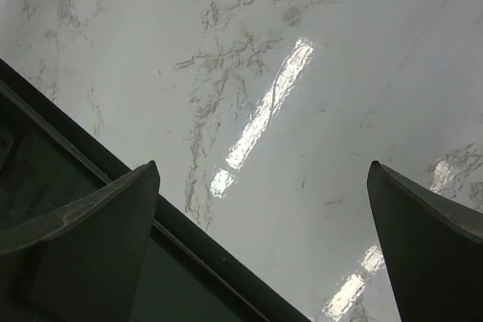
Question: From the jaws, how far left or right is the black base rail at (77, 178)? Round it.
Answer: Roughly 6 in left for the black base rail at (77, 178).

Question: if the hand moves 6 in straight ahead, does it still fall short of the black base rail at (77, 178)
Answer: no

